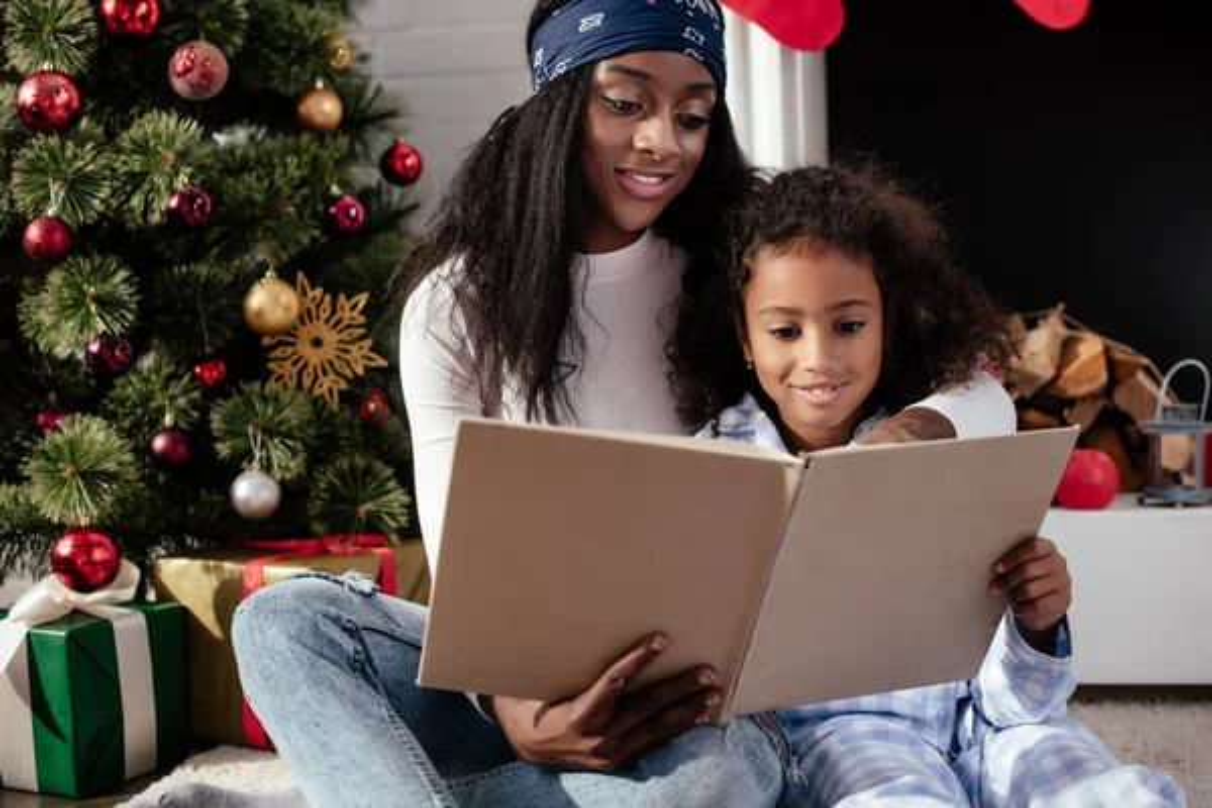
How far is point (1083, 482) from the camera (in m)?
2.10
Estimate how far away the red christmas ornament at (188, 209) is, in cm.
187.0
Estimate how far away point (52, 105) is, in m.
1.84
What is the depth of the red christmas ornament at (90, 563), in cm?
177.1
